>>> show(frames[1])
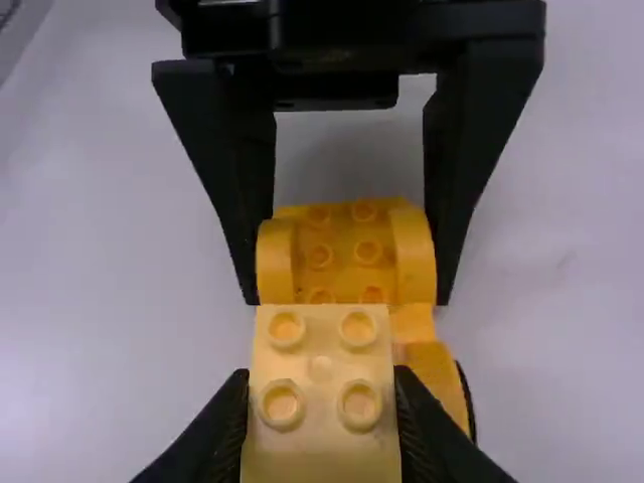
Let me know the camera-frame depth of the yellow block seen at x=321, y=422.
roughly 3.2 inches
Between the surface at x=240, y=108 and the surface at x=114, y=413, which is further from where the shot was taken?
the surface at x=114, y=413
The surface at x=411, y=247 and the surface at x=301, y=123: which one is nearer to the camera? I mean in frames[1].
the surface at x=411, y=247
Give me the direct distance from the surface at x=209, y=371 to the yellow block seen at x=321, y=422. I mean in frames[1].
roughly 2.9 inches
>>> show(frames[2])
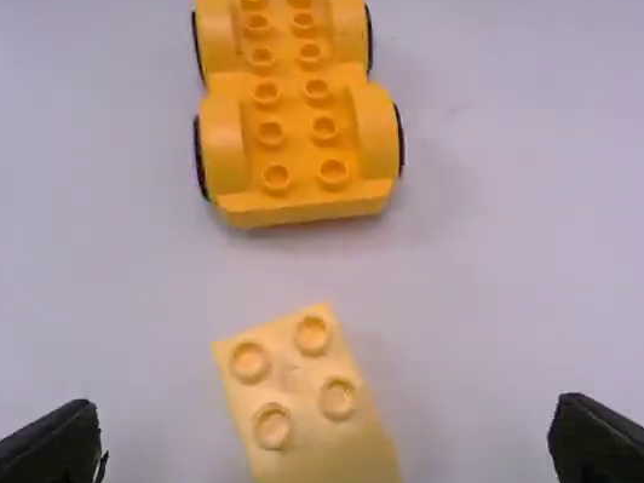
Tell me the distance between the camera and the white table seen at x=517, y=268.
roughly 5.9 inches
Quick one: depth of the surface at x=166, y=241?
roughly 5.9 inches
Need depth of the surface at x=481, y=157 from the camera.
roughly 6.7 inches
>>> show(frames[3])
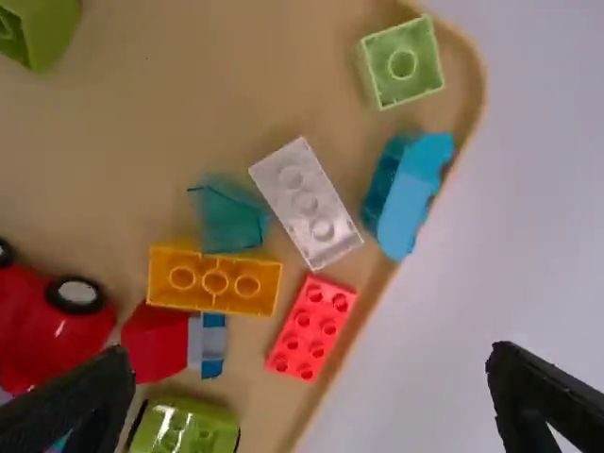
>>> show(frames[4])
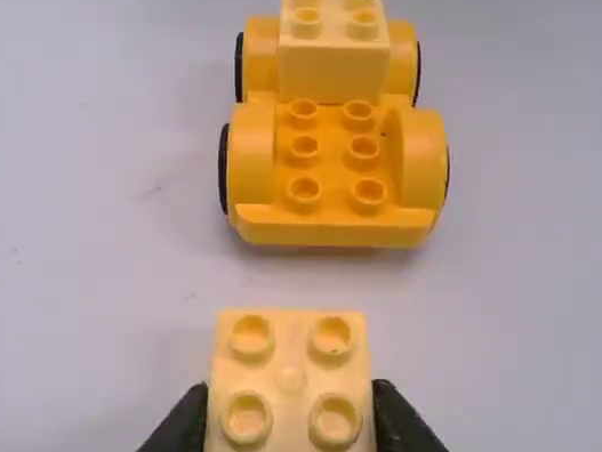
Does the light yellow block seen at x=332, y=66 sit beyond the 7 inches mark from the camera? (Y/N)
N
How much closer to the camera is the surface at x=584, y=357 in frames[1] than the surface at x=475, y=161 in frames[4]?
1.1 inches
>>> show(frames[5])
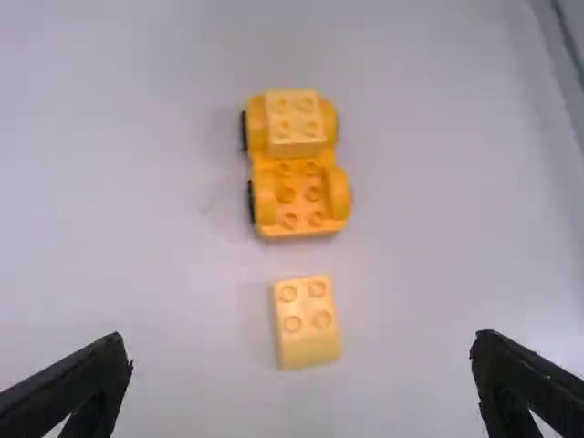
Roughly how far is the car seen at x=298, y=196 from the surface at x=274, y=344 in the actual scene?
roughly 3.4 inches
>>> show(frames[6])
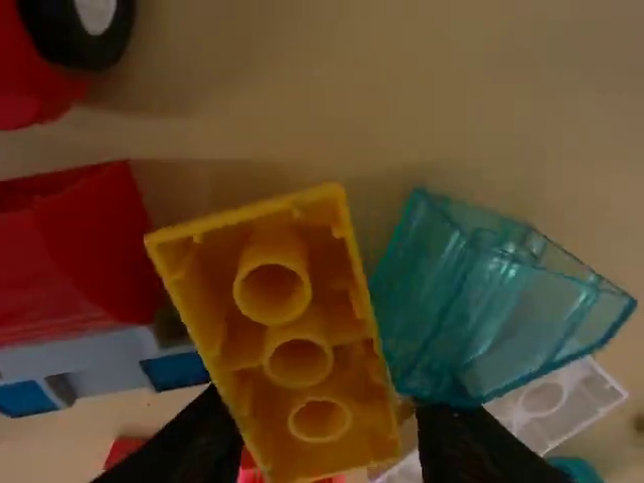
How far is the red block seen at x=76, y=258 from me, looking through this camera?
roughly 2.3 inches
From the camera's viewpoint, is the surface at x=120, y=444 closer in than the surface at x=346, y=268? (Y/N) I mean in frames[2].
Y
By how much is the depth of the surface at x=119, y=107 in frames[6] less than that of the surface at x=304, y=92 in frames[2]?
2.9 inches
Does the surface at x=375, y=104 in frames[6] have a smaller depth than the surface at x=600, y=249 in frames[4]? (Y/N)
Y
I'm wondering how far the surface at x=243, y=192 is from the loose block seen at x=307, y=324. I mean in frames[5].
roughly 3.7 inches
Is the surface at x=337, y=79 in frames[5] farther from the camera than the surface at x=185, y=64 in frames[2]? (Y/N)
Y
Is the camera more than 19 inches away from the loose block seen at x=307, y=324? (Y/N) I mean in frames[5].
N
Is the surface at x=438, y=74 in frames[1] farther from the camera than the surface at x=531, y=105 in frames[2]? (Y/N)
N
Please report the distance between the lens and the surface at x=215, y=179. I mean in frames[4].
roughly 5.8 inches
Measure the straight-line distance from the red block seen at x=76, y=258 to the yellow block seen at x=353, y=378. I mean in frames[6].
roughly 2.1 inches
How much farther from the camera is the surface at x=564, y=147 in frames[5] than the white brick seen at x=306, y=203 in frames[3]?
3.9 inches
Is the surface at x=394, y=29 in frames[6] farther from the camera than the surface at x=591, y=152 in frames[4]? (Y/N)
N
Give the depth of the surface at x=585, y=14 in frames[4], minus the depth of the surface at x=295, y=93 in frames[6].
6.0 inches
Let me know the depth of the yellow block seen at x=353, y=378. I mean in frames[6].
roughly 3.1 inches
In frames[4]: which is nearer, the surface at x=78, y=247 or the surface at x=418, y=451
the surface at x=418, y=451
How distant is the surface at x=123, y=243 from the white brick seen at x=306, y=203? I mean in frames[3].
roughly 4.0 inches
